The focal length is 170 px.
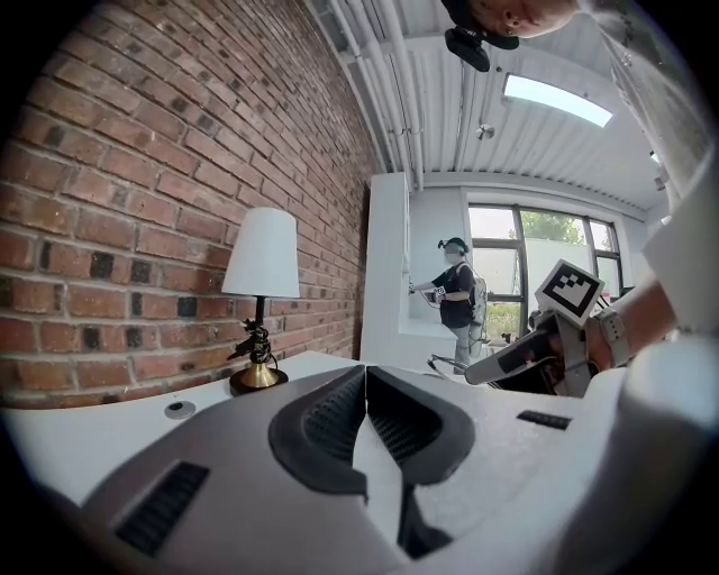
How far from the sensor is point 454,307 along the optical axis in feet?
4.94

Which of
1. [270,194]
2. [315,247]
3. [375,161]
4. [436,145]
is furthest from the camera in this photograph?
[436,145]

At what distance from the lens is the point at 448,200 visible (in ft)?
6.96

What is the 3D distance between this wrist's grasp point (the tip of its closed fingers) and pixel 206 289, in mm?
395

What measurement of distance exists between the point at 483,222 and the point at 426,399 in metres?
3.04

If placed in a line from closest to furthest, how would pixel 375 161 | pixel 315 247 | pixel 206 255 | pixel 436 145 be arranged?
pixel 206 255, pixel 315 247, pixel 375 161, pixel 436 145

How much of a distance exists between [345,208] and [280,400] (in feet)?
3.27

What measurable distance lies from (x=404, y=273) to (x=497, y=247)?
175.1 centimetres

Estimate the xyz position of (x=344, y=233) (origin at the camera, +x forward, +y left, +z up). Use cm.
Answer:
(93.2, 9.8, 29.6)

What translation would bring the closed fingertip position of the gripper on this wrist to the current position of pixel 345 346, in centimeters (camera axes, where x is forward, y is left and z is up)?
(88.7, 10.7, -32.0)

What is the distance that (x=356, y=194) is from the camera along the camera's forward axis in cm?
106.8

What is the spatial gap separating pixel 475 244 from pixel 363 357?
92.16 inches

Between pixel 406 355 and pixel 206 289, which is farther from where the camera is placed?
pixel 406 355

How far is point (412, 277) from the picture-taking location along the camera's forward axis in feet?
7.06

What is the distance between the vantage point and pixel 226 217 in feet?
1.06

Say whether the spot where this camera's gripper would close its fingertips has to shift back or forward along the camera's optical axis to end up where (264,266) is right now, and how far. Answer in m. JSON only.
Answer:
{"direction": "forward", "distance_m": 0.163}

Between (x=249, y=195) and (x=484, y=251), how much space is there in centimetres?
287.7

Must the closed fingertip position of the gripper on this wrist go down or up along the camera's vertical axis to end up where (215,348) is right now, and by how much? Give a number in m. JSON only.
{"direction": "down", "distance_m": 0.093}

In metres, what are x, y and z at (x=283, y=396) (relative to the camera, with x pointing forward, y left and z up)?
(0.068, 0.037, -0.053)

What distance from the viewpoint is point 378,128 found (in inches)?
49.97

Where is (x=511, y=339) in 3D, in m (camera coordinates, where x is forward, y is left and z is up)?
(1.827, -2.059, -0.749)

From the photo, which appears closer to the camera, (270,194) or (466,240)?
(270,194)

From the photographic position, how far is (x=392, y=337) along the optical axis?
101.3 centimetres

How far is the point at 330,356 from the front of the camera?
57.6 cm

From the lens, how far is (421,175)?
5.951 ft

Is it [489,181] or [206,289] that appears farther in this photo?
[489,181]

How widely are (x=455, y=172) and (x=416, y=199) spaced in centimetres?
74.0
